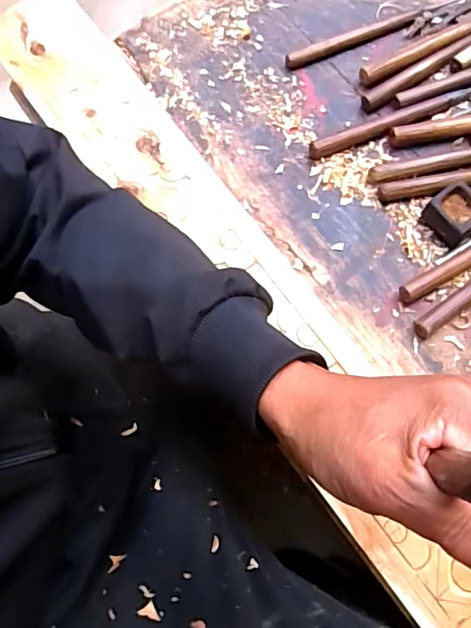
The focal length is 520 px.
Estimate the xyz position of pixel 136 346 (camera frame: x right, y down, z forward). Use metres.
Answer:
(-0.057, 0.020, 0.315)

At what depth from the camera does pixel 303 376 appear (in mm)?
265

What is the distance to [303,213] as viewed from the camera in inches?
20.21

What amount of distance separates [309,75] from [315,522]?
2.108 feet

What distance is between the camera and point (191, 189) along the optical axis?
500mm

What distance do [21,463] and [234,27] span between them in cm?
51.2

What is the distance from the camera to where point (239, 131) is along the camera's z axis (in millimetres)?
554

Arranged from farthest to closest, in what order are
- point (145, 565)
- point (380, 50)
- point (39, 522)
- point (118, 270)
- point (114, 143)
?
point (380, 50), point (114, 143), point (145, 565), point (39, 522), point (118, 270)

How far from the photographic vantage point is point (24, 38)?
1.874ft

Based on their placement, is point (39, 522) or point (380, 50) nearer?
point (39, 522)

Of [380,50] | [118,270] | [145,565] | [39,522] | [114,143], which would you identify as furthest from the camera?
[380,50]

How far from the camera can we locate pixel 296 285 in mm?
478

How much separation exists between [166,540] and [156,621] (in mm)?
70

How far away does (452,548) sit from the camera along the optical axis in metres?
0.196

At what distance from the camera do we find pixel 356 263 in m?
0.492

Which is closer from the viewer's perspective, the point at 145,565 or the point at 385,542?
the point at 385,542

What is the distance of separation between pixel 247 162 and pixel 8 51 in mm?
269

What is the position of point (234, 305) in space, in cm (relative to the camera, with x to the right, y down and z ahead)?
(0.1, -0.4, 30.4)

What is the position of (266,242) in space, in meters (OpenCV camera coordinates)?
(0.031, -0.065, 0.481)

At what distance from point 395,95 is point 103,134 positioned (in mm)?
301

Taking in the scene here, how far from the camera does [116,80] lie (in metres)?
0.553

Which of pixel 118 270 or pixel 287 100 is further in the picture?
pixel 287 100

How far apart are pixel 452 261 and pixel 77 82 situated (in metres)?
0.409
